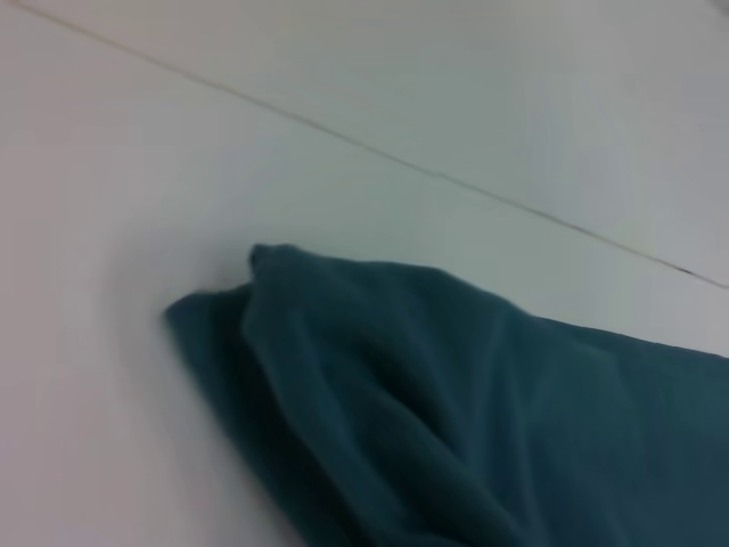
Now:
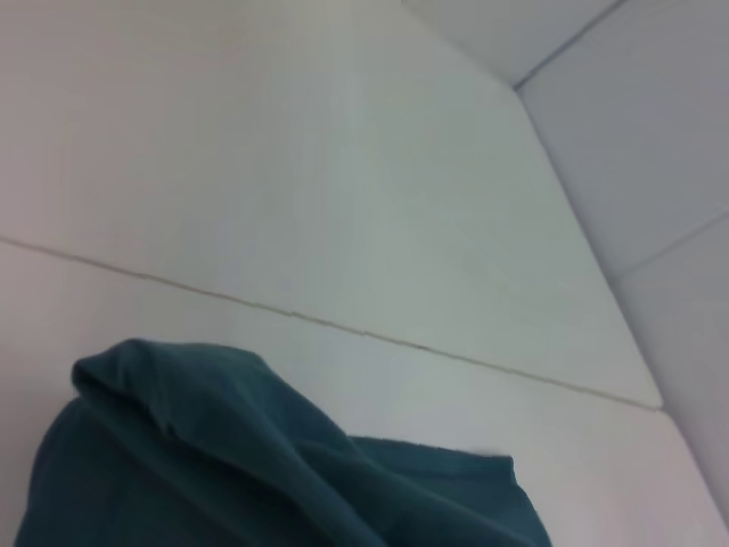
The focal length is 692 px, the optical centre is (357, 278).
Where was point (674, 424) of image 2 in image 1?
out of view
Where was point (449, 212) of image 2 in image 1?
[689, 132]
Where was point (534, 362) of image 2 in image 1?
out of view
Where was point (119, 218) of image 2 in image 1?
[357, 91]
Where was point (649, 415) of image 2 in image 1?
out of view
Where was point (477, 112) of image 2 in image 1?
[699, 36]
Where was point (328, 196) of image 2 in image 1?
[562, 98]
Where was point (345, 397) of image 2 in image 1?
[615, 312]
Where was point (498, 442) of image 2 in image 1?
out of view
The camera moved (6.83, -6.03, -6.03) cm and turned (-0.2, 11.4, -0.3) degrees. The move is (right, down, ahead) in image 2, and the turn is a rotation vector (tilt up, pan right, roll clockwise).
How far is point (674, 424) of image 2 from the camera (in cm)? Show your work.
Match in image 1: out of view, so can't triangulate
Depth ≈ 83.1 cm
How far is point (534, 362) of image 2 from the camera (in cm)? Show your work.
Match in image 1: out of view, so can't triangulate
Depth ≈ 66.3 cm
